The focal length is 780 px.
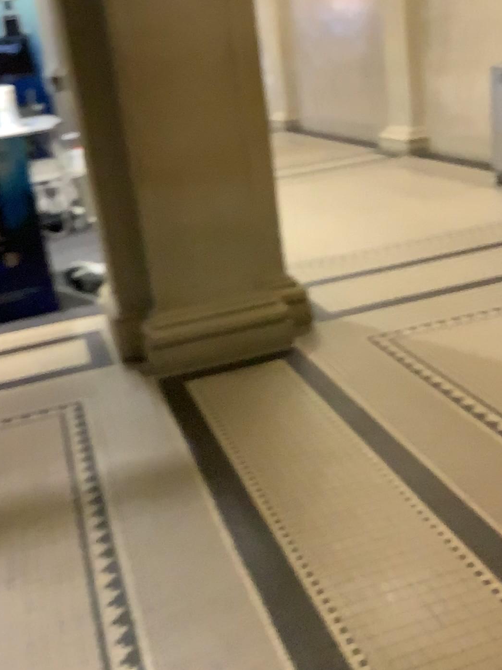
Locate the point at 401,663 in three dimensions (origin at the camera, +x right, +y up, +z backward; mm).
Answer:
(358, -778, -1907)

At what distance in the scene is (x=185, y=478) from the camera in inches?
111

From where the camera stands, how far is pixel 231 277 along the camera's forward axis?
382 cm

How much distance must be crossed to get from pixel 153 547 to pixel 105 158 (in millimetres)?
1800

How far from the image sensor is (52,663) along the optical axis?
2058mm

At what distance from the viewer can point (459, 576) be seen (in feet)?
7.08

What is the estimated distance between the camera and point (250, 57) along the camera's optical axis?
3.59 m

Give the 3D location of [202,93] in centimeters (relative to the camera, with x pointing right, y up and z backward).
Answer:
(-22, 110, -349)

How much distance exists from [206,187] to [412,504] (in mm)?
1811

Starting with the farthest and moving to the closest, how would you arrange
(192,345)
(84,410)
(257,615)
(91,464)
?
(192,345), (84,410), (91,464), (257,615)

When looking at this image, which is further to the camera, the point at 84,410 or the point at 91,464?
the point at 84,410

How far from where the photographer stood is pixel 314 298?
4.38 m

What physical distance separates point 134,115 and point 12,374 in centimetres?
147

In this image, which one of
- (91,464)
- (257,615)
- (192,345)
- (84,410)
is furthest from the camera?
(192,345)

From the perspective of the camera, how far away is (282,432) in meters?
3.05

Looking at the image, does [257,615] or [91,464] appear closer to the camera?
[257,615]

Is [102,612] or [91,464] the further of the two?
[91,464]

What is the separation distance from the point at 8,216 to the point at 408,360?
256 cm

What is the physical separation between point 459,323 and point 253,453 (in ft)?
4.89

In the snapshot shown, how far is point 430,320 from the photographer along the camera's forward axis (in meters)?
3.97

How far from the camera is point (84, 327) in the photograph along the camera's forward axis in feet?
14.6

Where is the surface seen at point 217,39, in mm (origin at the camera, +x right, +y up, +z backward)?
(-153, 1359, -3511)

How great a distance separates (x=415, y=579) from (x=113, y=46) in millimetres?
2452
